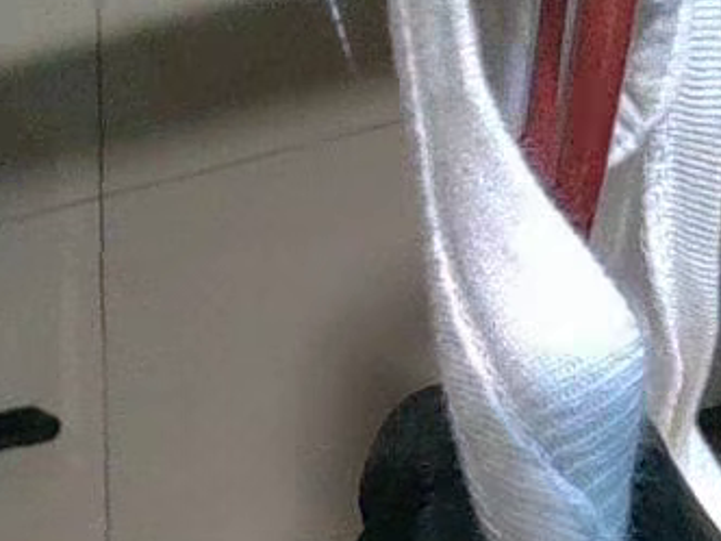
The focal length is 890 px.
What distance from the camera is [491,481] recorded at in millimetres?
59

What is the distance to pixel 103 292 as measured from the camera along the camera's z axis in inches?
43.90

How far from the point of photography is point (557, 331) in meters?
0.057

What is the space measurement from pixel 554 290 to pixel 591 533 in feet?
0.054

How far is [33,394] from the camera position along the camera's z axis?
1.063 meters

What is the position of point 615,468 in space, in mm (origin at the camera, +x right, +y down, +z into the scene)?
(17, 13, 58)

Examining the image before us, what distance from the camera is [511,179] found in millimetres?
61

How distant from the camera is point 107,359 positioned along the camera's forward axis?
1.066m

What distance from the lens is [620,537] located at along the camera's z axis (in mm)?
57

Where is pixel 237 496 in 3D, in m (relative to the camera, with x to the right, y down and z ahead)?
(-0.131, 0.246, 0.946)

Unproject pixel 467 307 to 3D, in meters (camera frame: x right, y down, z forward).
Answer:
(0.008, 0.003, 0.061)

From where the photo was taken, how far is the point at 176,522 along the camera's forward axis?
94.6 cm

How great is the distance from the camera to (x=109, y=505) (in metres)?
0.973
